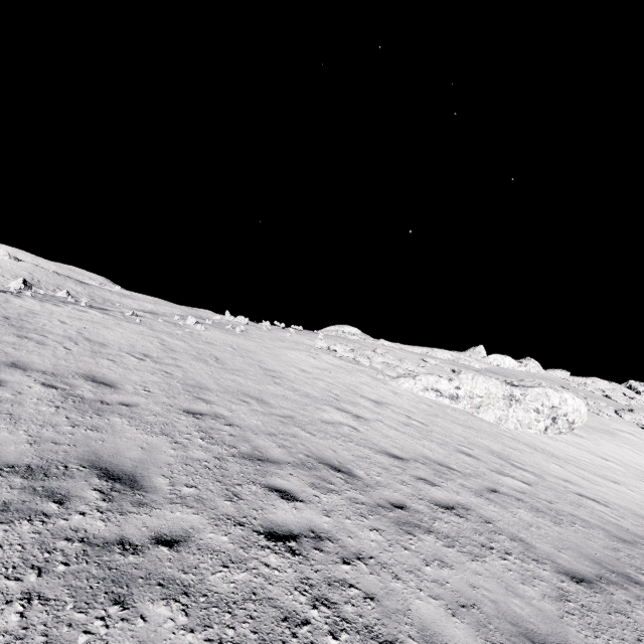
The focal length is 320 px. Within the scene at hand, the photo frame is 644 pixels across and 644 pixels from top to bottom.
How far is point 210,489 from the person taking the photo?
4676mm

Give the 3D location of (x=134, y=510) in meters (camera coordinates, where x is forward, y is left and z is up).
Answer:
(3.78, 2.20, -2.21)

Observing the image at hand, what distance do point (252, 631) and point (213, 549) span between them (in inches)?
39.2

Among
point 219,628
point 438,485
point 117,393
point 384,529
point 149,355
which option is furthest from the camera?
point 149,355

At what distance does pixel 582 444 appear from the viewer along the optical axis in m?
18.6

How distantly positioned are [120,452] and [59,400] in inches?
85.3

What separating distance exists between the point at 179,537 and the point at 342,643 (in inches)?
77.0

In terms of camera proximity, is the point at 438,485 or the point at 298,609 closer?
the point at 298,609

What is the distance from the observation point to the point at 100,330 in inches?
497

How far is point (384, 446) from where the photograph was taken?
30.8ft

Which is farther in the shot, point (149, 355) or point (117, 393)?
point (149, 355)

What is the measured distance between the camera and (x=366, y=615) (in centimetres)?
332

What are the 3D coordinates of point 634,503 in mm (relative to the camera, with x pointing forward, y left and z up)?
(11797, -11447, -6654)

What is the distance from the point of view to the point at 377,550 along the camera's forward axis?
14.6 ft

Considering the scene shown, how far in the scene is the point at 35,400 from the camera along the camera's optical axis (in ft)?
18.7

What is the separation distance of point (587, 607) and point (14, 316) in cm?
1645

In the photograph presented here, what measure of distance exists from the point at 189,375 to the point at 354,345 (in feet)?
60.1

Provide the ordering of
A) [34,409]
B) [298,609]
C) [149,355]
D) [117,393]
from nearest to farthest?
[298,609]
[34,409]
[117,393]
[149,355]

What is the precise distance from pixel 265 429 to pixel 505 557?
523 centimetres

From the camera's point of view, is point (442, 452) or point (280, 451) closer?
point (280, 451)

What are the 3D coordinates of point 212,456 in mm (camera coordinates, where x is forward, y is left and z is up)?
(5703, 1934, -2379)

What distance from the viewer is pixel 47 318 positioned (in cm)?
1216

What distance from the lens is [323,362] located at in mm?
18922
